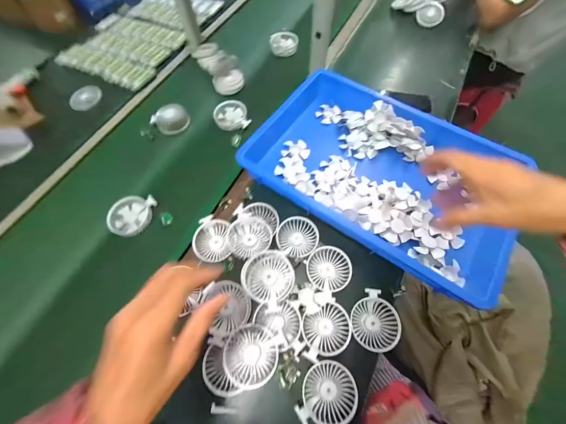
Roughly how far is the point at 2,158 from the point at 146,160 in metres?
0.34

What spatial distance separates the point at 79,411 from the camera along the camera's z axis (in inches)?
6.41

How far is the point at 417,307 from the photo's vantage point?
0.86 metres

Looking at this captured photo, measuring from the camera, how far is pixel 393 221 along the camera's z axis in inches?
20.23

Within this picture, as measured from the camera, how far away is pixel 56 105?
2.178ft

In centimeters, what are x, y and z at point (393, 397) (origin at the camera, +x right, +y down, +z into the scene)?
(22.4, 37.6, 48.5)

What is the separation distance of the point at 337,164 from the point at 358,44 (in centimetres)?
49.7

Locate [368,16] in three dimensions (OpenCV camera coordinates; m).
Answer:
(0.291, -0.670, 0.818)

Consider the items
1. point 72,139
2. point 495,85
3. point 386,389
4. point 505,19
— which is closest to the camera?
point 386,389

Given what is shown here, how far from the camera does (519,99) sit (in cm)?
188.8

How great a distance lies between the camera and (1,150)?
588mm

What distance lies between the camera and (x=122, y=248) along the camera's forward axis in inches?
23.16

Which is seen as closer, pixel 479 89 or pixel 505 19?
pixel 505 19

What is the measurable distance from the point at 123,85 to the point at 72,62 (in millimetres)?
191

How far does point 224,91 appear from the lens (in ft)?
2.34

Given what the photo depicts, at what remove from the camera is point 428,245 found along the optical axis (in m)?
0.51

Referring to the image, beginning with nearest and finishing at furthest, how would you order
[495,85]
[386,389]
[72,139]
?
[386,389]
[72,139]
[495,85]

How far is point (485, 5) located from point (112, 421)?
4.200 feet

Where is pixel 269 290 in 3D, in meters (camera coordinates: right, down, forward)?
(-0.024, 0.142, 0.432)

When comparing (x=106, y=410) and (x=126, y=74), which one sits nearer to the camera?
(x=106, y=410)

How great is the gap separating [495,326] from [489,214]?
817 millimetres

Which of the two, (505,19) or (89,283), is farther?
(505,19)

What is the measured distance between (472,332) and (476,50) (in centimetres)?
105.5
